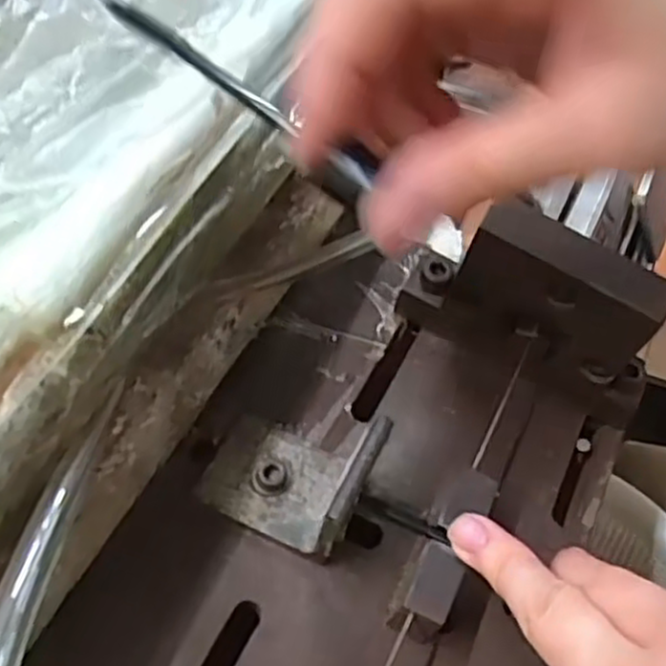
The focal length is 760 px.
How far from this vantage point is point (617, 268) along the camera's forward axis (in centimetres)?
24.6

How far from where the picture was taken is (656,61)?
0.16 m

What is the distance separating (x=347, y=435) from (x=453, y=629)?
77 millimetres

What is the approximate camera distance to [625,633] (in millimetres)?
166

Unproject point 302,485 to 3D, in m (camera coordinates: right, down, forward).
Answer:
(-0.007, 0.053, 0.265)

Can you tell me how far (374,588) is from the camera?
0.835 feet

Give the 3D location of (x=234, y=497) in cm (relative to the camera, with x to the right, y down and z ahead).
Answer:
(-2.9, 5.5, 26.0)

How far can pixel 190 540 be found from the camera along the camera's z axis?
26.0 cm

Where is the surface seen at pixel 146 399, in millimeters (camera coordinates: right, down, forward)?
(-64, 25, 296)

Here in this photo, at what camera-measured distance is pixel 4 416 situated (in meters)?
0.18

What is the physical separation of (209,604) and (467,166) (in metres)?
0.16

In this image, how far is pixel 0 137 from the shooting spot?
25.2cm

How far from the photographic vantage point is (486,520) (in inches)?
9.01

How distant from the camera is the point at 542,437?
289 mm
